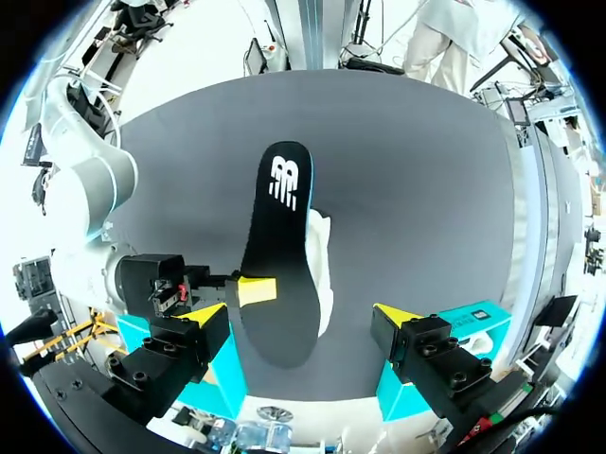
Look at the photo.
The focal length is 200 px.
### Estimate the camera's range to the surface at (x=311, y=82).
40.0cm

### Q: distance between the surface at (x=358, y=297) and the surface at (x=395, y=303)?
10.0cm

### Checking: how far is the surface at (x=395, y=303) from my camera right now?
43.3cm

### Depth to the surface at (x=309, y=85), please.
40.1cm

